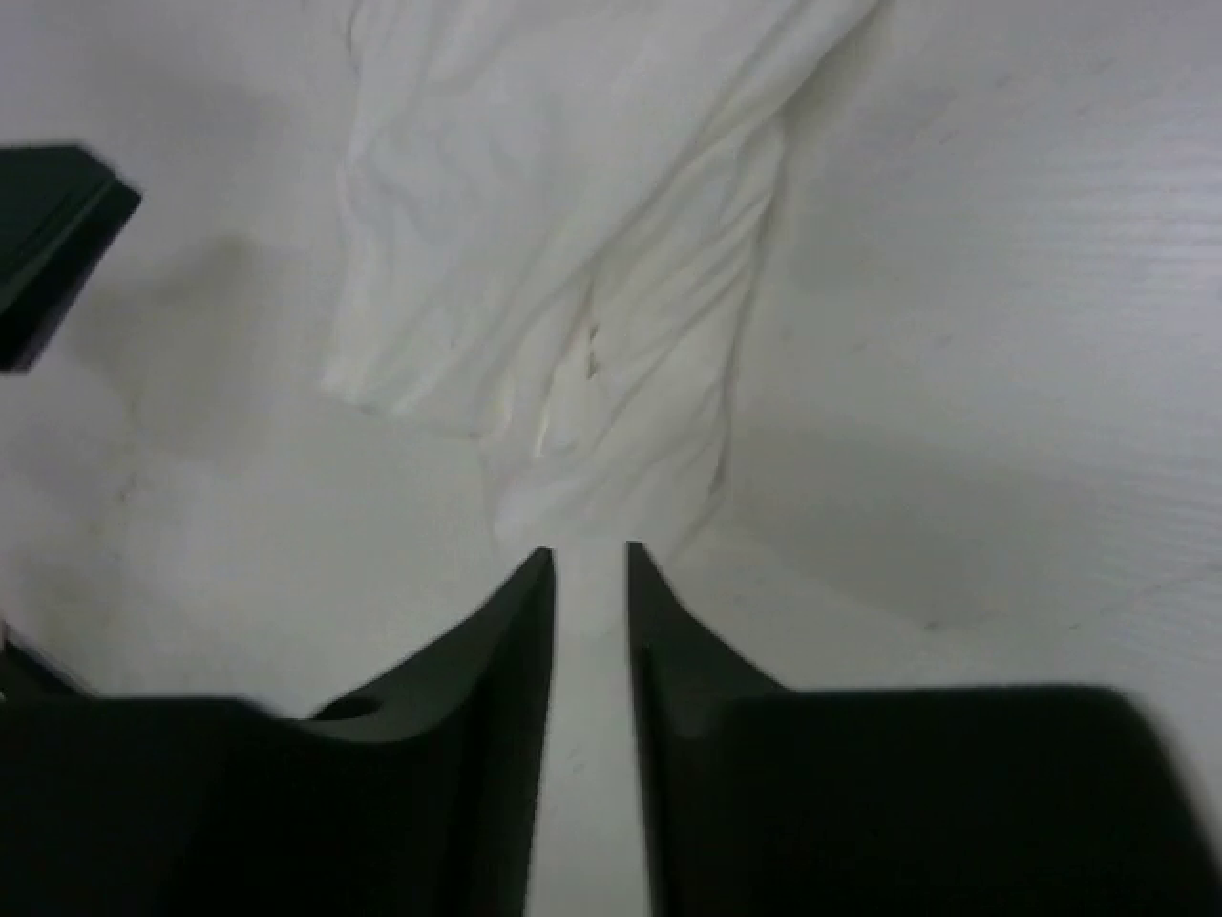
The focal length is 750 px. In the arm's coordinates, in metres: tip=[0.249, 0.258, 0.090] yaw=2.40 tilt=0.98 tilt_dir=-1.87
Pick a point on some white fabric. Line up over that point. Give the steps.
White fabric: at (558, 176)
Going straight down, the gripper lands at: (734, 529)
Offset right in the picture: about -0.053 m
Offset up in the picture: about 0.106 m
Picture right, in the arm's axes = (cos(yaw), sin(yaw)) = (cos(2.40), sin(2.40)) = (-0.737, 0.675)
Picture up, in the arm's axes = (-sin(yaw), cos(yaw)) = (-0.675, -0.737)
Move = offset right * picture right + offset up * picture up = -0.053 * (-0.737, 0.675) + 0.106 * (-0.675, -0.737) = (-0.032, -0.114) m
Target = tip + move = (0.249, 0.258) + (-0.032, -0.114) = (0.217, 0.144) m
Length of the move = sqrt((-0.032)^2 + (-0.114)^2) = 0.118 m
Lined up already (within 0.02 m)? 0.118 >= 0.02, so no
